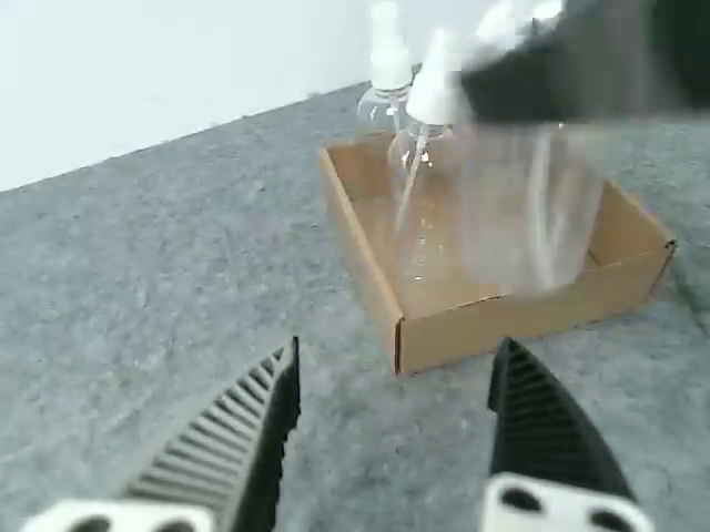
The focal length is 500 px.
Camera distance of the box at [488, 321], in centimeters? ~27.6 cm
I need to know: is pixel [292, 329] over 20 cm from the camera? Yes
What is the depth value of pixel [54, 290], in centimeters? ~36.4 cm
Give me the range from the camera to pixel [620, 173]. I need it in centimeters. ~41.2 cm
